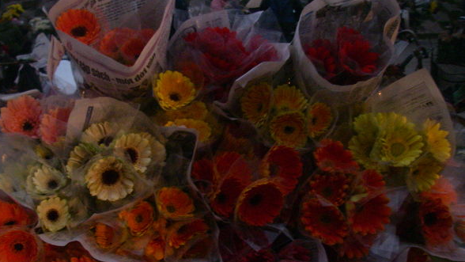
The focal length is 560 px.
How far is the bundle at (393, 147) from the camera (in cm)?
110.0
